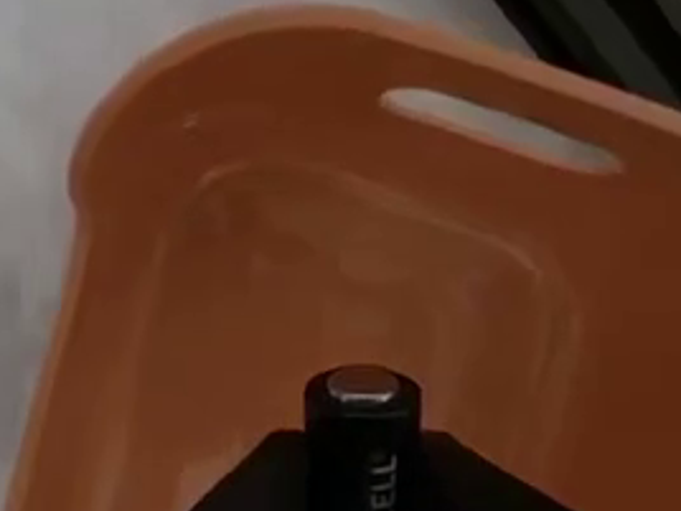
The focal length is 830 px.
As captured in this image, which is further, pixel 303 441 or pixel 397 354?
pixel 397 354

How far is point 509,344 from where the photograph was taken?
15.8 cm

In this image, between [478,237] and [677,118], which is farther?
[478,237]

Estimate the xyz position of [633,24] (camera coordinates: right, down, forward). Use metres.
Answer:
(0.050, -0.039, 0.149)

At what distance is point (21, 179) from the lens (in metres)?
0.14

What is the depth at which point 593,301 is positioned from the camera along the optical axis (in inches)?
6.05

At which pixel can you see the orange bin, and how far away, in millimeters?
(672, 448), 133 millimeters

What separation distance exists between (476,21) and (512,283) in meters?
0.05

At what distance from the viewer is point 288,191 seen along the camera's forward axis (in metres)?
0.15

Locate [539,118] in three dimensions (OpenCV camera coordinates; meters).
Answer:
(0.024, -0.016, 0.104)

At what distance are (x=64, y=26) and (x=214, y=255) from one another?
0.05 m

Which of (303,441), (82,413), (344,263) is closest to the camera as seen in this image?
(303,441)

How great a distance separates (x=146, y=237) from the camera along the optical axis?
138 mm

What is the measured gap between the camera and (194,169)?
0.14 metres

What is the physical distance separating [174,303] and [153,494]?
35 millimetres

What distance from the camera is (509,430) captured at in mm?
159

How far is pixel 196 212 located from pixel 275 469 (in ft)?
0.21

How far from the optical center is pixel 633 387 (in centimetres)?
14.4
